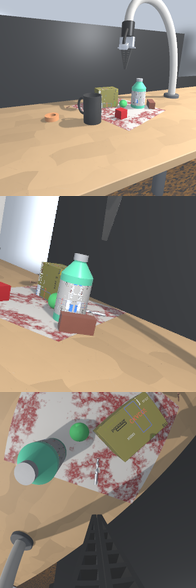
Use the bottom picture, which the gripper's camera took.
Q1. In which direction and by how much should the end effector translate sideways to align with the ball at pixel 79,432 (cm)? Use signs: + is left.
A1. 2.2

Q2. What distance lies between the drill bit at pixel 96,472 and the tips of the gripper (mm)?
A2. 182

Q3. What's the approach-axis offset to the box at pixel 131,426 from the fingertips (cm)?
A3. 9.4

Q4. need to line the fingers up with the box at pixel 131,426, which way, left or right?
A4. right

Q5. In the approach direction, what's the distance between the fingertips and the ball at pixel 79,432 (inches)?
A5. 5.8

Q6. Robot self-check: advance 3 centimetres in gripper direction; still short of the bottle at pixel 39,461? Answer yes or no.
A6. Yes.

